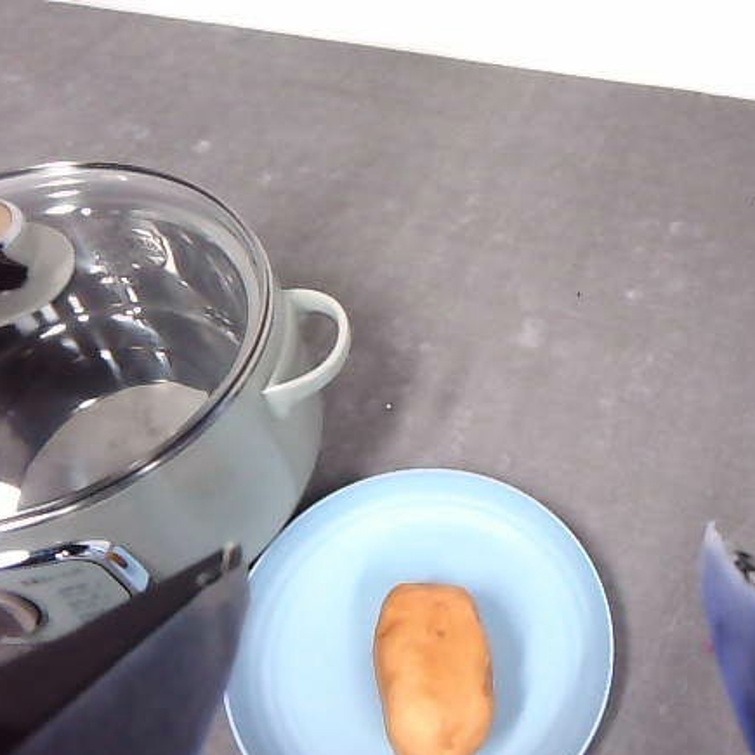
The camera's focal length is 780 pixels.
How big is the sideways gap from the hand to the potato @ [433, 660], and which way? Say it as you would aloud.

Two centimetres to the left.

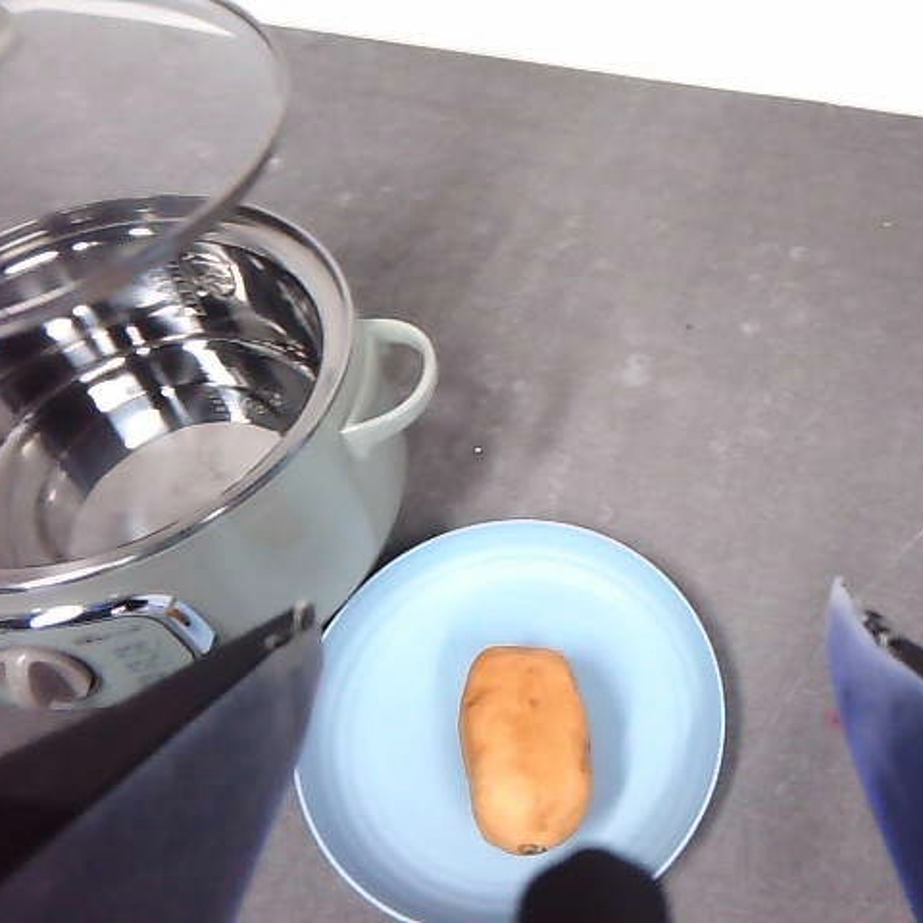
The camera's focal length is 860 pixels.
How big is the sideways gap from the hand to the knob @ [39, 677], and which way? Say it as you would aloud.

Twenty-two centimetres to the left.

